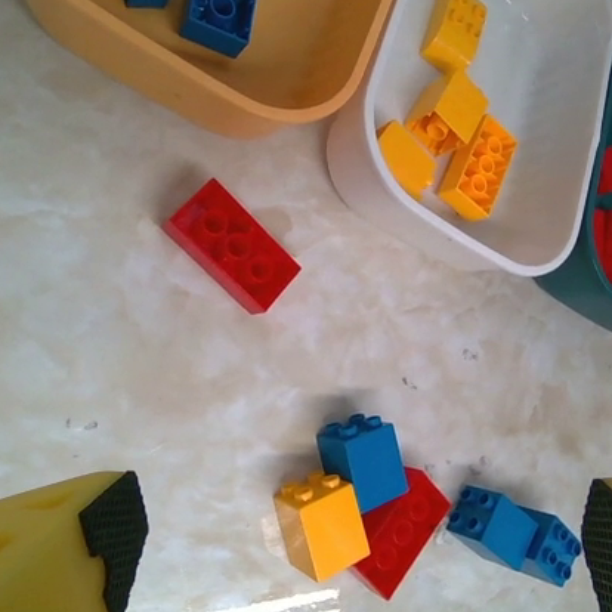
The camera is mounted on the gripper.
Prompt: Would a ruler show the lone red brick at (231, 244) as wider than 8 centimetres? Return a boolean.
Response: false

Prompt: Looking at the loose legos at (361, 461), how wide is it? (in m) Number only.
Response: 0.039

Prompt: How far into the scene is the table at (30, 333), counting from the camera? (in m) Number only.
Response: 0.254

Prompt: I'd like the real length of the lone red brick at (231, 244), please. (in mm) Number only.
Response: 64

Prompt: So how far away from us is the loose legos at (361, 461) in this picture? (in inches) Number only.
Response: 11.8

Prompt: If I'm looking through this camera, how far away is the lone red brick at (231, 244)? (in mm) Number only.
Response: 287

